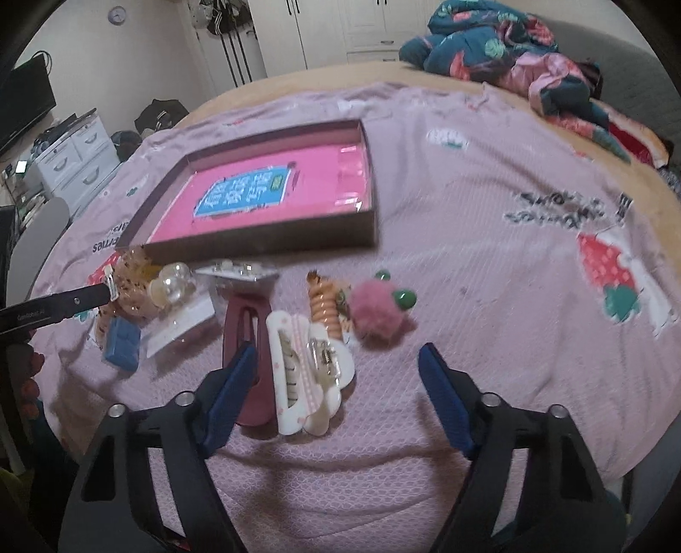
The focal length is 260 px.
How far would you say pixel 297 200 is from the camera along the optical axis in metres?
0.27

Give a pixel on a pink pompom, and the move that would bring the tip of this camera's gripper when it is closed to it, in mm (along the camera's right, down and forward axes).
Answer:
[375,310], offset (21, -19, 22)

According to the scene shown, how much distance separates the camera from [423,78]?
737 mm

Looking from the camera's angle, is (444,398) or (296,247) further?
(296,247)

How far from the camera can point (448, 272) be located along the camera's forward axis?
183mm

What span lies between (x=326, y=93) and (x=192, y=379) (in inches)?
25.81

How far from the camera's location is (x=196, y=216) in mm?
289

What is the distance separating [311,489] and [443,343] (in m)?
0.12

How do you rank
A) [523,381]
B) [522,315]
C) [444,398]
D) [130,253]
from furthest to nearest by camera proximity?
[130,253], [522,315], [523,381], [444,398]

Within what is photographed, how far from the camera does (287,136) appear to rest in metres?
0.35

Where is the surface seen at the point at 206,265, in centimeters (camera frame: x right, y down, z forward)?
(-12.6, -1.4, 22.9)

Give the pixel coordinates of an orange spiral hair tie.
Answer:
[323,301]

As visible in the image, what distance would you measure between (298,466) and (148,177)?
1.855ft

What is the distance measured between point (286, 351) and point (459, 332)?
107 mm

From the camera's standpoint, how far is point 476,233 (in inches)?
8.00

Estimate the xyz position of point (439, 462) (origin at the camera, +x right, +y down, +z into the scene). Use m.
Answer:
(0.054, 0.097, 0.107)

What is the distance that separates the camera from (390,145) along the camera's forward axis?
0.31 meters

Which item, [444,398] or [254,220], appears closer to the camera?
[444,398]

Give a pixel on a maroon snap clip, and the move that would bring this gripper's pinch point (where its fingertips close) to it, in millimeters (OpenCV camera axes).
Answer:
(248, 324), offset (-62, -6, 41)

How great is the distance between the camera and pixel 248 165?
0.35 m
